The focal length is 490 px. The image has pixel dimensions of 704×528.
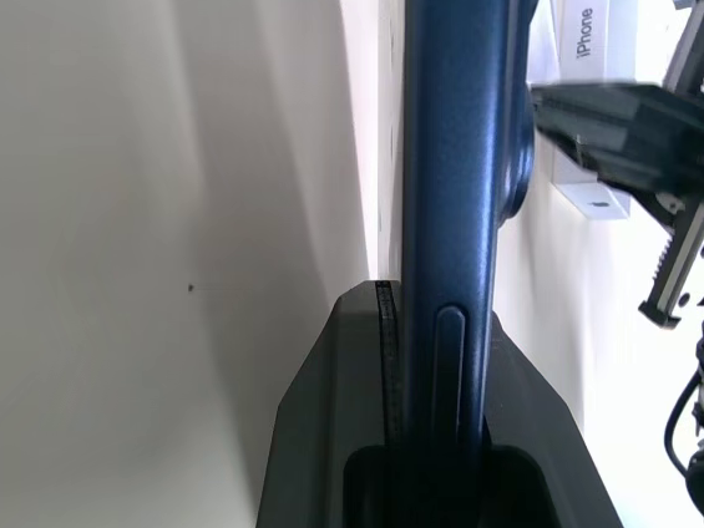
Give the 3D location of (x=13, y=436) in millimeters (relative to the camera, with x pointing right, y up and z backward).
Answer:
(-50, -26, -73)

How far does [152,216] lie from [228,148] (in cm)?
2.2

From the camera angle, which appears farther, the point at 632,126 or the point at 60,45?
the point at 632,126

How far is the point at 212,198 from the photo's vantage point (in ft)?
0.317

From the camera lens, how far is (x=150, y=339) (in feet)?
0.287

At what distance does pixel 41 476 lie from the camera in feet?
0.249

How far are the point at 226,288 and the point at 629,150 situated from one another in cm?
13.3

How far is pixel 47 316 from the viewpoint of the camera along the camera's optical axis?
76mm

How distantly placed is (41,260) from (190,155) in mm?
32

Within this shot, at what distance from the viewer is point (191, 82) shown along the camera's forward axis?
0.303ft

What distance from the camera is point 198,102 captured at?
9.4 centimetres

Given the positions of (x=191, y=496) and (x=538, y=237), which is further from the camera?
(x=538, y=237)

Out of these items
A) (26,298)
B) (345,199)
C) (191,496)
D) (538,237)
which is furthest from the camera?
(538,237)

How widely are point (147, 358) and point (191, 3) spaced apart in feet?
0.219

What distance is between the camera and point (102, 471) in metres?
0.082

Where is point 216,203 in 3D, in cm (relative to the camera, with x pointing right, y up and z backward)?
(-2.7, 1.2, -9.7)

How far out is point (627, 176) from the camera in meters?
0.165

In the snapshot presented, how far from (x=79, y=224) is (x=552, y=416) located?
0.076 meters

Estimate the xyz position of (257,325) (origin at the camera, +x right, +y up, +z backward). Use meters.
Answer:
(-0.020, -0.013, -0.105)

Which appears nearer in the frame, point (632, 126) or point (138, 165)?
point (138, 165)

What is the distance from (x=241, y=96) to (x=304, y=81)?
2.0cm

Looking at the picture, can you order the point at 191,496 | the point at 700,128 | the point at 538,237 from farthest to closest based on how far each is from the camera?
the point at 538,237, the point at 700,128, the point at 191,496

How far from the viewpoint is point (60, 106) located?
75 mm
